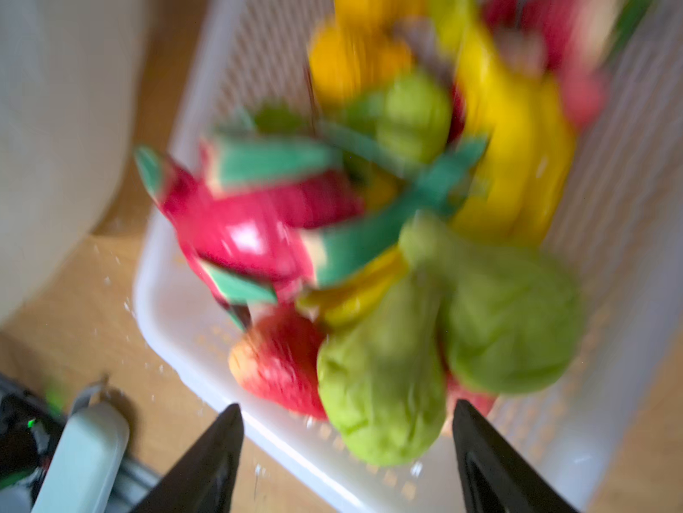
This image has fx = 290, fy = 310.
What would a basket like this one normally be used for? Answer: It is normally used for holding, storing or carrying things such as fruit.
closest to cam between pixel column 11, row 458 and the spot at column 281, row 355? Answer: the spot at column 281, row 355
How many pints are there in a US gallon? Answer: Eight pints.
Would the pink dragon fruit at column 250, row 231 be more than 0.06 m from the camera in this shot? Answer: yes
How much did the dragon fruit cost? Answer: I can't tell its price from a photo.
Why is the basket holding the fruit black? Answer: It isn't black; it's white.
